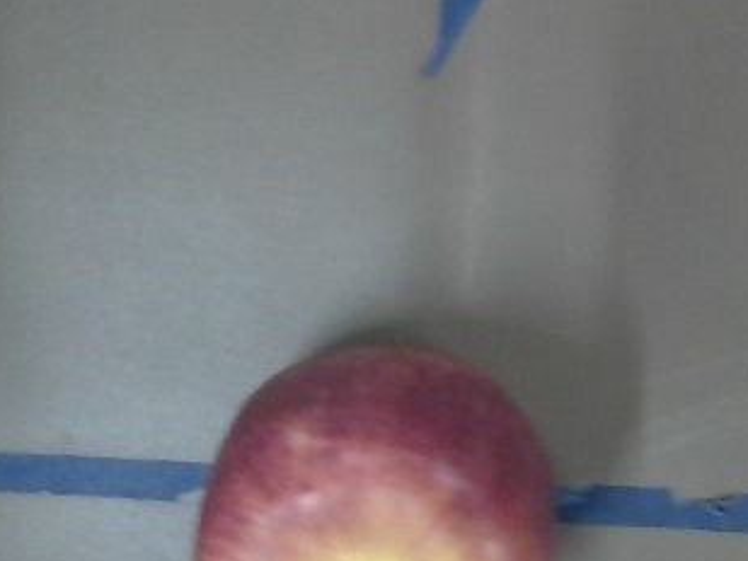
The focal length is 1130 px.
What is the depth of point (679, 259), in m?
0.26
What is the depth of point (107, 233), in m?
0.26
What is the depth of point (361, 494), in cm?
21.6
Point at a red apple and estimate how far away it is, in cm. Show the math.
Location: (376, 535)
Endpoints: (197, 541), (553, 541)
Apparent size = 553 - 197 = 356 px
True size: about 7.1 cm
Distance from the camera = focal length * true size / apparent size = 1130 * 7.1 / 356 = 22.5 cm
